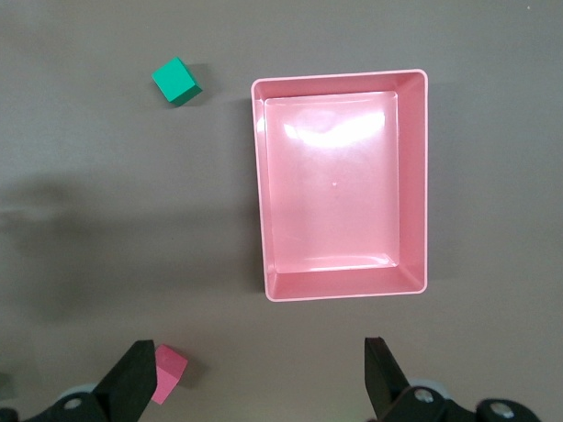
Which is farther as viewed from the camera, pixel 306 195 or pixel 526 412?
pixel 306 195

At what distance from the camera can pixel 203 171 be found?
59.9cm

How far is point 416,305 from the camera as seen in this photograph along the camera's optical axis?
631mm

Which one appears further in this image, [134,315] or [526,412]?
[134,315]

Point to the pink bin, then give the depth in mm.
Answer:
(337, 78), 492 mm

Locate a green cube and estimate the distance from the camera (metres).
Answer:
(176, 82), 0.530 metres

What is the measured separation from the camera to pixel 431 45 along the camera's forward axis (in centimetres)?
56.0

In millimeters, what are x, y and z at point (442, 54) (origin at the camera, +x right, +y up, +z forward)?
(256, 249, 562)

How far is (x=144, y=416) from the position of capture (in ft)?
2.225

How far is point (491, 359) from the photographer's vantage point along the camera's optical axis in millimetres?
645

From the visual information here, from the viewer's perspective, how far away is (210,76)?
1.884ft

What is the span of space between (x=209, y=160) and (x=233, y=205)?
8.5 cm

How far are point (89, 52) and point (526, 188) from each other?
0.756 metres

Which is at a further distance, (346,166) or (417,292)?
(346,166)

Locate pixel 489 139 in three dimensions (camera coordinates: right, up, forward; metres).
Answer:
(0.345, 0.118, 0.582)

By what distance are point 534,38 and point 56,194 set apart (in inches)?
32.50

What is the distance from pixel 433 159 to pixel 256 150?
302mm

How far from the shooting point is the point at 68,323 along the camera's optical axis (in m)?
0.649

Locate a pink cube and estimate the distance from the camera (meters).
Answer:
[169, 372], 0.603 meters

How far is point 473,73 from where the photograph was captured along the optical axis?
1.855 ft
